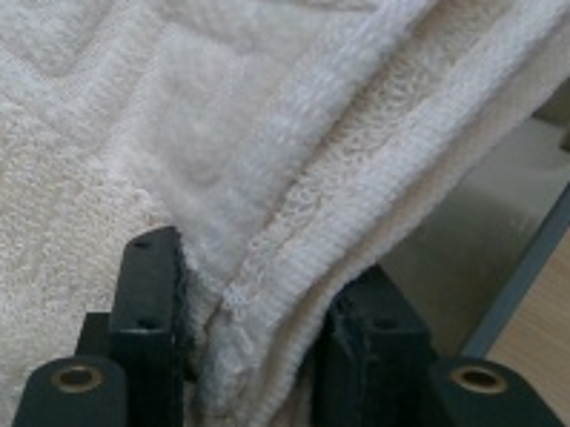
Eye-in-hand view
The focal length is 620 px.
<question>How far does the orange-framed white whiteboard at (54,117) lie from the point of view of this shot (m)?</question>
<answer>can't see any orange-framed white whiteboard</answer>
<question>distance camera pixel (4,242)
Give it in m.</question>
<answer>about 0.095 metres</answer>
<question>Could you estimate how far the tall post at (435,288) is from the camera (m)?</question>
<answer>tall post not visible</answer>
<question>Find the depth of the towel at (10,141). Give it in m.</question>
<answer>about 0.098 metres</answer>
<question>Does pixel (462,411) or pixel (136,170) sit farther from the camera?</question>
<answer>pixel (136,170)</answer>
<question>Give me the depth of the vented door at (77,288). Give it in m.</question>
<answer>not in view</answer>
